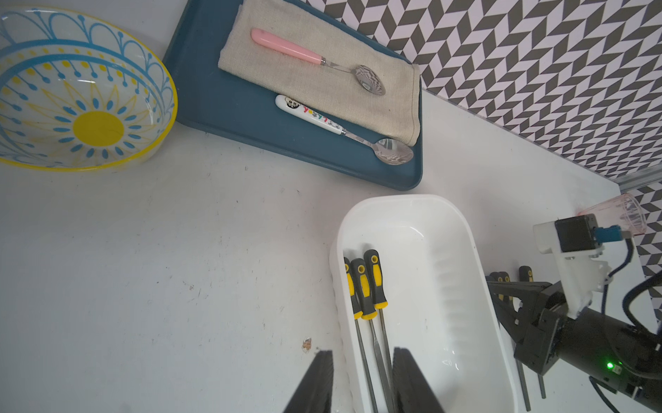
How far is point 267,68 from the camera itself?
312 mm

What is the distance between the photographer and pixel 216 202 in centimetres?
25.5

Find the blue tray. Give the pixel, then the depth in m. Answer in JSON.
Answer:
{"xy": [229, 106], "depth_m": 0.291}

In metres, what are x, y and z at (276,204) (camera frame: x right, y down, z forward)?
(-0.061, -0.001, 0.276)

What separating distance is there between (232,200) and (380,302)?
0.192 meters

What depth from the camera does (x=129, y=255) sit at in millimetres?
218

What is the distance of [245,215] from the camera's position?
260 mm

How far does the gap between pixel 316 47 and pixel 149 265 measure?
12.76 inches

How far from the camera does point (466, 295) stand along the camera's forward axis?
0.879ft

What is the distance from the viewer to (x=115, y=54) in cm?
23.9

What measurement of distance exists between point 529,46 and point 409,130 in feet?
0.747

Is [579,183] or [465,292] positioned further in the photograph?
[579,183]

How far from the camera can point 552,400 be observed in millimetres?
315

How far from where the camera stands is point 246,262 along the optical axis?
0.245 meters

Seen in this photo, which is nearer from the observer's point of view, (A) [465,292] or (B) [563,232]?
(B) [563,232]

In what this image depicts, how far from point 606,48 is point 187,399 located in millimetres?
684

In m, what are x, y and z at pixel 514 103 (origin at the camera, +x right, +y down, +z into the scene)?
(0.360, -0.190, 0.448)

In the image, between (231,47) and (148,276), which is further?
(231,47)
